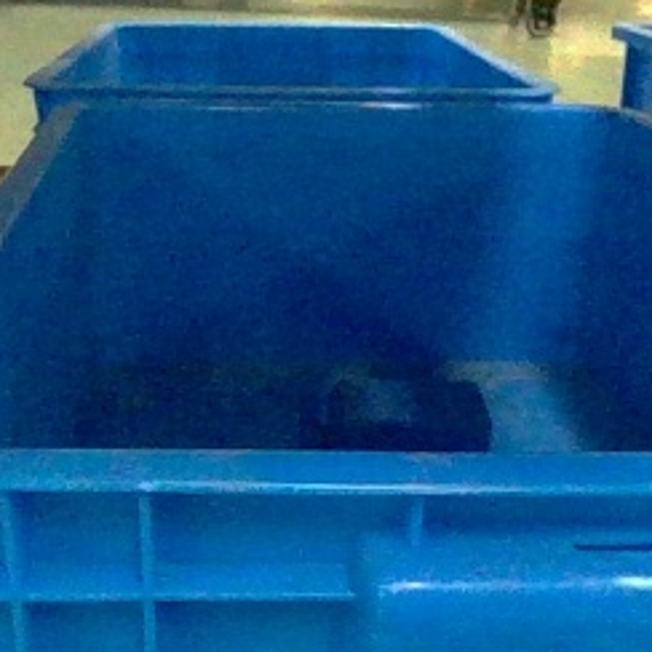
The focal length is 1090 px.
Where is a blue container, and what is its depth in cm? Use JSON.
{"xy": [140, 65], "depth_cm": 102.1}
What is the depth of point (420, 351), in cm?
65.0
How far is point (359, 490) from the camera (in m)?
0.200
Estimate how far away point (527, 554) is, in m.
0.210
